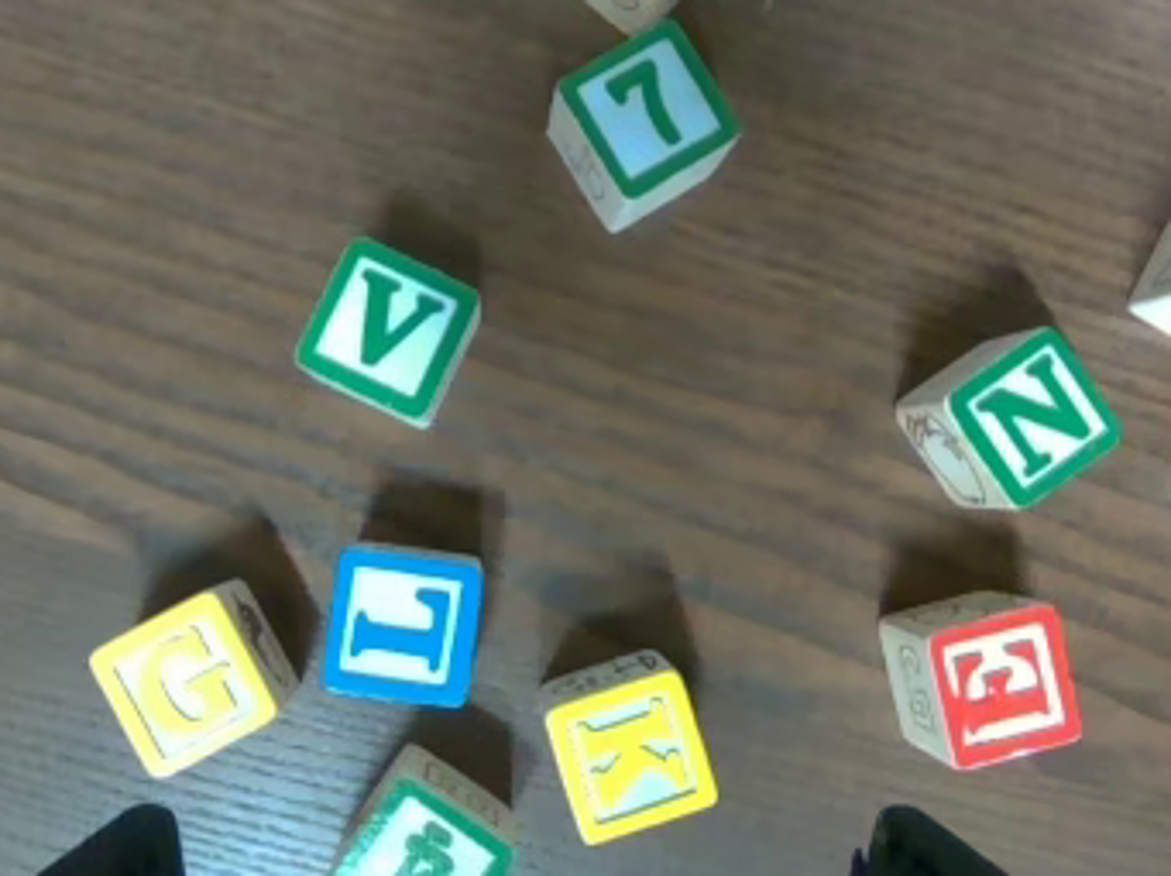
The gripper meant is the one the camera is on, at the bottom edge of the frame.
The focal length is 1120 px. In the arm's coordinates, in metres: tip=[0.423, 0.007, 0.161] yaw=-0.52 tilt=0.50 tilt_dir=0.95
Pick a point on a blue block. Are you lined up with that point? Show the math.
Blue block: at (403, 637)
Going straight down, the gripper lands at: (471, 668)
Gap right in the image ≈ -0.014 m
Gap up in the image ≈ 0.007 m
Image right, in the arm's axes = (cos(yaw), sin(yaw)) = (cos(-0.52), sin(-0.52)) = (0.868, -0.497)
Image up, in the arm's axes = (-sin(yaw), cos(yaw)) = (0.497, 0.868)
Move = gap right * image right + gap up * image up = -0.014 * (0.868, -0.497) + 0.007 * (0.497, 0.868) = (-0.009, 0.013) m
Goal = tip + move = (0.423, 0.007) + (-0.009, 0.013) = (0.414, 0.020) m
Distance to move = sqrt((-0.009)^2 + 0.013^2) = 0.016 m
Lined up (within 0.02 m)? 0.016 < 0.02, so yes
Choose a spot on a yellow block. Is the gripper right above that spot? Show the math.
Yellow block: at (623, 730)
Going straight down, the gripper lands at: (471, 668)
Gap right in the image ≈ 0.032 m
Gap up in the image ≈ -0.013 m
Image right, in the arm's axes = (cos(yaw), sin(yaw)) = (cos(-0.52), sin(-0.52)) = (0.868, -0.497)
Image up, in the arm's axes = (-sin(yaw), cos(yaw)) = (0.497, 0.868)
Move = gap right * image right + gap up * image up = 0.032 * (0.868, -0.497) + (-0.013) * (0.497, 0.868) = (0.021, -0.027) m
Goal = tip + move = (0.423, 0.007) + (0.021, -0.027) = (0.444, -0.020) m
Distance to move = sqrt(0.021^2 + (-0.027)^2) = 0.034 m
Lined up (within 0.02 m)? 0.034 >= 0.02, so no
